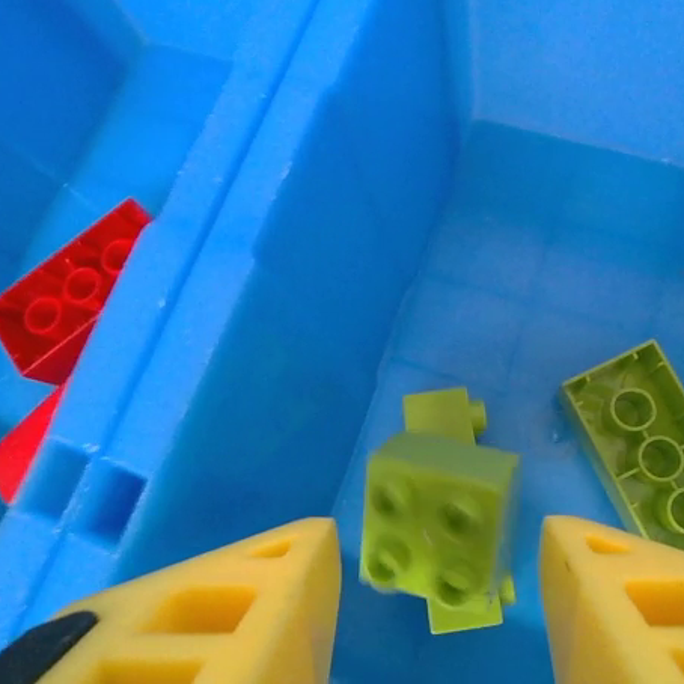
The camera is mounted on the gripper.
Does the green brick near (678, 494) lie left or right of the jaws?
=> right
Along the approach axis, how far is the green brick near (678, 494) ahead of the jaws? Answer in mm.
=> 62
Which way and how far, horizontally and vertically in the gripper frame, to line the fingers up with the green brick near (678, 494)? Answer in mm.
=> 69 right, 45 down
